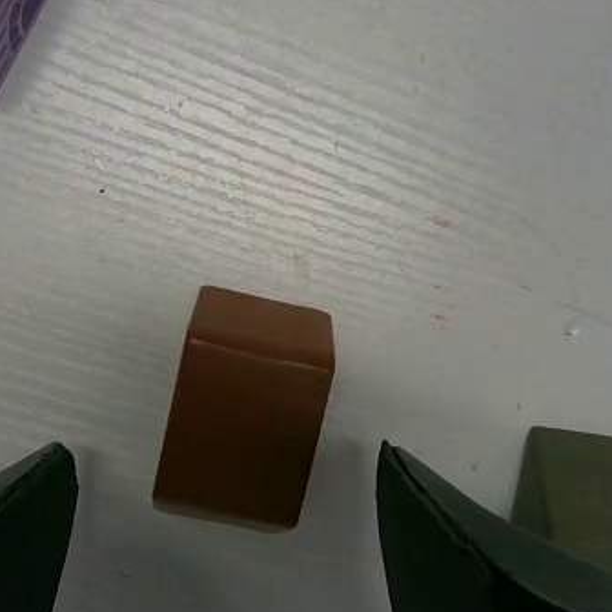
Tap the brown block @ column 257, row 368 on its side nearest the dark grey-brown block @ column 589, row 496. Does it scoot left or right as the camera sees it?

Left.

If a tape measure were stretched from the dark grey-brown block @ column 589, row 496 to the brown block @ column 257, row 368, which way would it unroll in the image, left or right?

Left.

